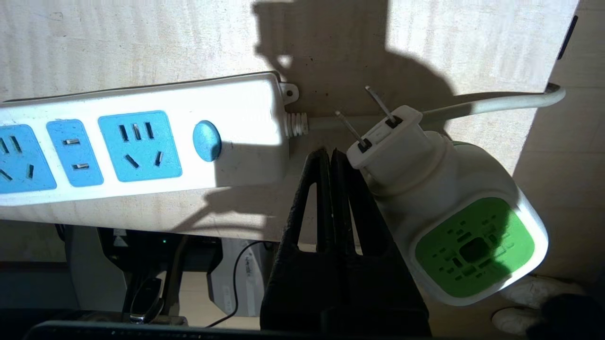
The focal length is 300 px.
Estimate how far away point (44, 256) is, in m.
1.15
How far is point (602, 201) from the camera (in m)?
1.01
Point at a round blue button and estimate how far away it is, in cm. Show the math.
Location: (206, 137)
Edge pixels: (200, 121), (213, 160)
Apparent span = √((213 - 200)² + (160 - 121)²) = 41 px
Real span ≈ 2.1 cm
Distance = focal length × real span / apparent span = 300 × 2.1 / 41 = 15.4 cm
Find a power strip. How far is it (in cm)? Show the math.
Location: (183, 136)
Edge pixels: (143, 87), (152, 192)
Apparent span = √((152 - 143)² + (192 - 87)²) = 105 px
Real span ≈ 5.5 cm
Distance = focal length × real span / apparent span = 300 × 5.5 / 105 = 15.7 cm
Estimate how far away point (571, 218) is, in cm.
103.7
